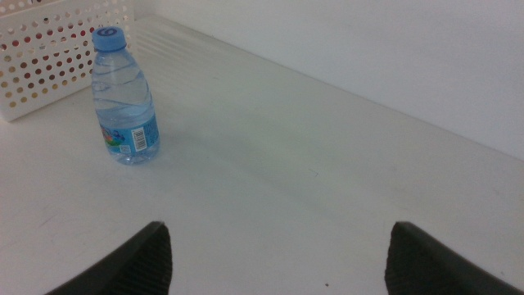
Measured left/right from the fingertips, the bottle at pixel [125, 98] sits 15.7 cm to the left.
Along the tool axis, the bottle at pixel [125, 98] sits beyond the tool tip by 29.8 cm.
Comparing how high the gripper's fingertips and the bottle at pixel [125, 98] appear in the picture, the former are lower.
